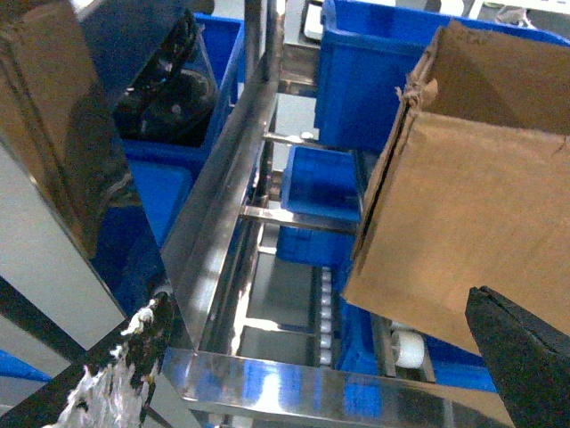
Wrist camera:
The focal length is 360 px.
Say how far the rack @ (223, 205) is from the spot at (510, 407).
a. 20.5cm b. 172.0cm c. 84.7cm d. 41.7cm
d

Guess how far the box @ (472, 224) is from the lens.
a. 37.9cm b. 23.7cm
b

Is the rack @ (223, 205) or the spot at (186, 102) the nearer one?
a. the spot at (186, 102) b. the rack @ (223, 205)
b

Less than 3.9cm from the camera: is that where the spot at (44, 79) is?
a. No b. Yes
a

From the camera, how far is the spot at (435, 275)?
a. 27.6cm b. 6.1cm c. 13.0cm
a

please estimate depth for the spot at (50, 401)
a. 6.3cm b. 12.0cm
a

